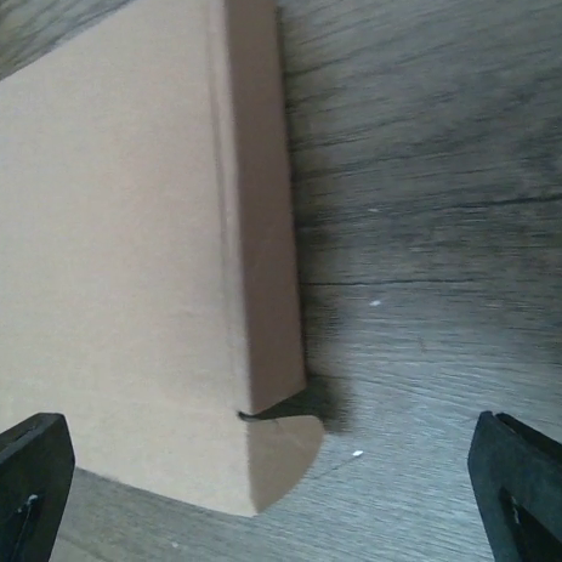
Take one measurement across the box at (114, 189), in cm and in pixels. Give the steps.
Real size ≈ 16.0 cm
Edges: (96, 26), (149, 489)
Size in pixels = √((149 − 96)² + (489 − 26)²) = 466 px
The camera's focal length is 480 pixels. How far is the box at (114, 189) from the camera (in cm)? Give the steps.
Depth = focal length × real size / size in pixels = 480 × 16.0 / 466 = 16.5 cm
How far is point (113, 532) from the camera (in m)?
0.231
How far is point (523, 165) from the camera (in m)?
0.119
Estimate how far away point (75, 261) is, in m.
0.177
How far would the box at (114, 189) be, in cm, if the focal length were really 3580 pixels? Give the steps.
Depth = focal length × real size / size in pixels = 3580 × 16.0 / 466 = 122.9 cm
